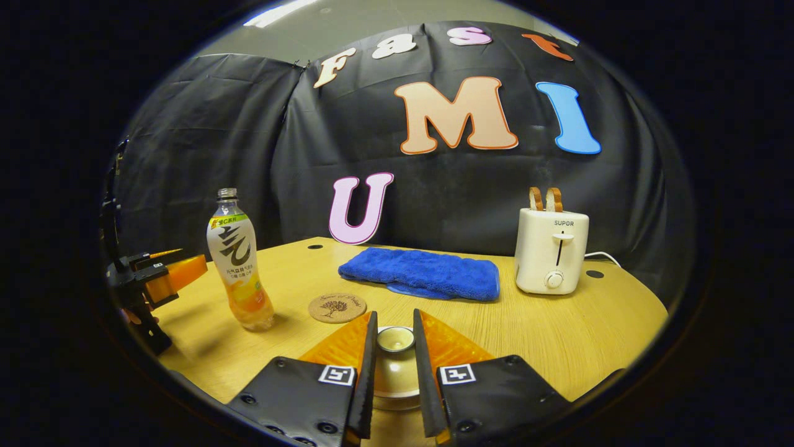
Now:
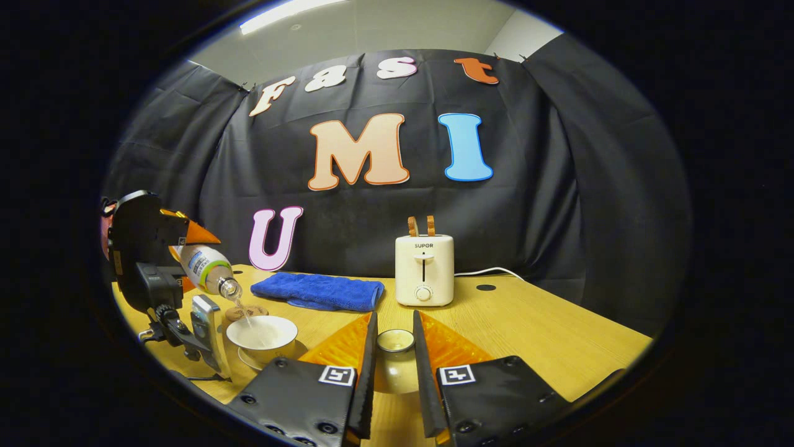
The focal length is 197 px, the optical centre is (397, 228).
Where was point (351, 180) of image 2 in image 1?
[452, 143]
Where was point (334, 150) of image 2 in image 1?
[428, 111]
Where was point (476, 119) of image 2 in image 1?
[572, 91]
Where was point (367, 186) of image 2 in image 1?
[471, 151]
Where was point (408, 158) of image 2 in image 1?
[514, 123]
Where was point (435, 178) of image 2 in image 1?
[546, 147]
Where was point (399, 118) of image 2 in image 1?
[495, 81]
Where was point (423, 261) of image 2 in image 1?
[561, 241]
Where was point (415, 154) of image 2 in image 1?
[520, 120]
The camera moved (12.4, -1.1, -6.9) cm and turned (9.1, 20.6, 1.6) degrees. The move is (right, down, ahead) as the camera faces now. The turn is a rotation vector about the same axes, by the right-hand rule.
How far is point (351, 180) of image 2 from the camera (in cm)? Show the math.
In image 1: (452, 143)
Lens distortion: too large to triangulate
Estimated depth ≈ 71.3 cm
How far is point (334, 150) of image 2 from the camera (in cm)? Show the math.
In image 1: (428, 111)
Lens distortion: too large to triangulate
Estimated depth ≈ 70.5 cm
